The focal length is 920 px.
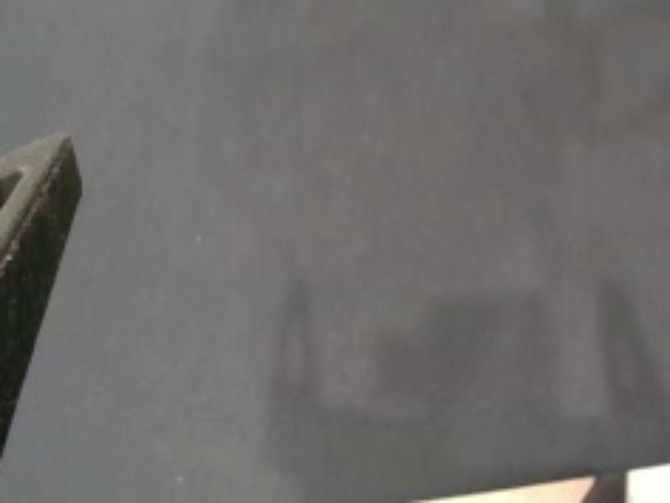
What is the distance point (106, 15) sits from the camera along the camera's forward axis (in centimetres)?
33.4

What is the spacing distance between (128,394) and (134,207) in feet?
0.218

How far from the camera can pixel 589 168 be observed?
31.2cm

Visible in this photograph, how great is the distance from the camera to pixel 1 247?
0.328 ft

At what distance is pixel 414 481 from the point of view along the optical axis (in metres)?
0.319

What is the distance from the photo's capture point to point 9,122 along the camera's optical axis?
0.338m

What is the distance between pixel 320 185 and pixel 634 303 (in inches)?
4.53

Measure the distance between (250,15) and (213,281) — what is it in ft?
0.316

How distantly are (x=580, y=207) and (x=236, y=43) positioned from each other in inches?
5.31

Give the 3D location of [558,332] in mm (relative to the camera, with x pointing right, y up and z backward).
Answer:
(76, -27, -313)

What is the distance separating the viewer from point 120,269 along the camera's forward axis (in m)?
0.333

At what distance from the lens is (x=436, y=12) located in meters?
0.319

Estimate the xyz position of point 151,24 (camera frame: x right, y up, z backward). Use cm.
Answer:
(-6.7, 8.3, -33.2)

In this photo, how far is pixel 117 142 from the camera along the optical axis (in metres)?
0.333

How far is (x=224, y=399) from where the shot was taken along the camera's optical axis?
1.074 ft

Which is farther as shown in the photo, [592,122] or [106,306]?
[106,306]

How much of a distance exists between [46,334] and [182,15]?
12.6 centimetres

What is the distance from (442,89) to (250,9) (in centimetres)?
7.5

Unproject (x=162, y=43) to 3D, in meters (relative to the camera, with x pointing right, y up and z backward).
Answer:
(-0.063, 0.076, -0.331)
